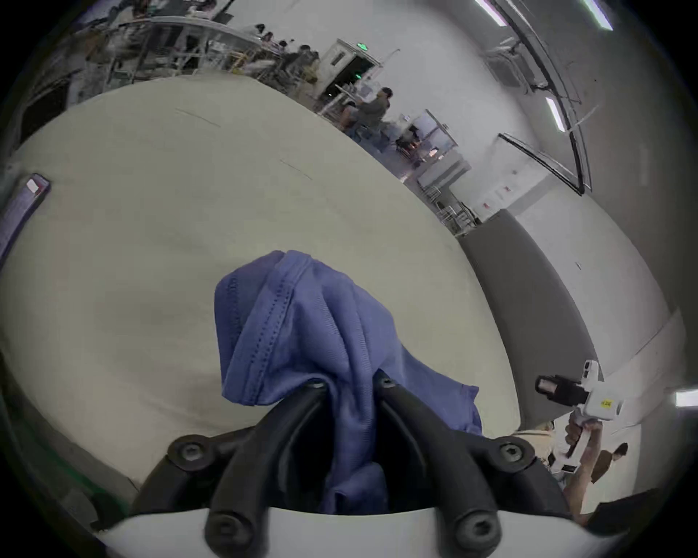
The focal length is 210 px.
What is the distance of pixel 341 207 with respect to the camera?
1.580ft

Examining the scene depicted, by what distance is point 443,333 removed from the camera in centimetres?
49.2

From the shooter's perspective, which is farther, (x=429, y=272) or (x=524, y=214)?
(x=524, y=214)

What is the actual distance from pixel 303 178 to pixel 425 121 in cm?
754.2

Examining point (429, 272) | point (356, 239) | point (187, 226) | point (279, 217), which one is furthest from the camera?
point (429, 272)

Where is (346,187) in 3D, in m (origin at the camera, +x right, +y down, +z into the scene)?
(-0.009, -0.271, 0.573)

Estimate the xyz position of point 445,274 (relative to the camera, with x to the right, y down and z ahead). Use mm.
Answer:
(385, -19, 776)

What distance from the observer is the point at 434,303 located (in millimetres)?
557

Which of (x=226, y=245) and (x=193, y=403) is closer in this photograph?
(x=193, y=403)

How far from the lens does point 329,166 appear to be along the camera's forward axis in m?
0.593

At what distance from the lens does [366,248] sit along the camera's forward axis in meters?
0.455

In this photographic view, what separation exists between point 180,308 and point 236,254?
99 mm

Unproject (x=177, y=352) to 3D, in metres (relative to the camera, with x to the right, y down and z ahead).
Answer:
(-0.155, 0.066, 0.137)

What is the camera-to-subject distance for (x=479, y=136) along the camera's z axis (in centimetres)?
522.0

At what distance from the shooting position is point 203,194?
0.234 meters

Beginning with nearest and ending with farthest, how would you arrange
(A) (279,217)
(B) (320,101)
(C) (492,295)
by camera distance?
(A) (279,217) → (C) (492,295) → (B) (320,101)

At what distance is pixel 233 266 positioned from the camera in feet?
0.723

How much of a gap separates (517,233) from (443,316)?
3.817ft

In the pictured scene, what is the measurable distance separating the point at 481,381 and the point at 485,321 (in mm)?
468

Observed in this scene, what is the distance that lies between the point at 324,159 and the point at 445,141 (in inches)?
303.42

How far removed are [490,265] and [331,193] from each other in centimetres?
128.1

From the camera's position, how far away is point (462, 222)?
21.934 feet

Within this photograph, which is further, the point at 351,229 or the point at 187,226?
the point at 351,229
